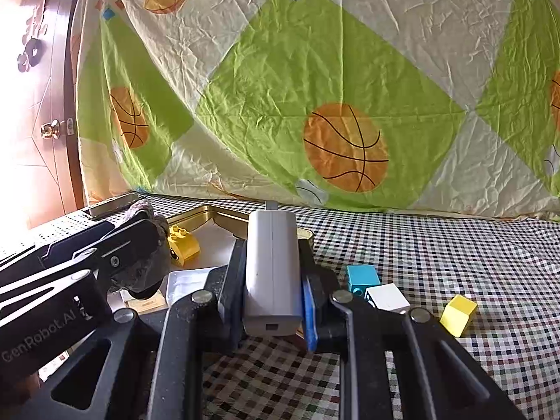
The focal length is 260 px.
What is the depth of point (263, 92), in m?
0.464
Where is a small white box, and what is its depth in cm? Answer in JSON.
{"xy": [386, 297], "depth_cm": 20.6}
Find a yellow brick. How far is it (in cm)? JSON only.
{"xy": [459, 312], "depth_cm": 16.7}
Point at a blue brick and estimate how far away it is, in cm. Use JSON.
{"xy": [363, 276], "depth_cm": 24.6}
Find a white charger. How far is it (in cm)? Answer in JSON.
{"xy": [274, 310], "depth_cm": 7.9}
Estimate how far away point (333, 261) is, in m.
0.332
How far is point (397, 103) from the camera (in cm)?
39.5
